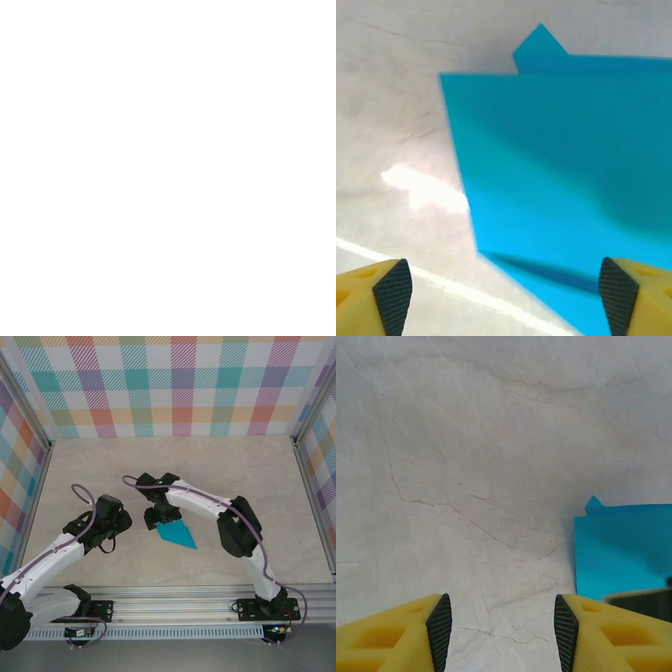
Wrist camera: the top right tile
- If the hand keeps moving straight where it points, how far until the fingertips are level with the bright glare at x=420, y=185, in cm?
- 5.6 centimeters
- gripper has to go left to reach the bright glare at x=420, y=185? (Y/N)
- Y
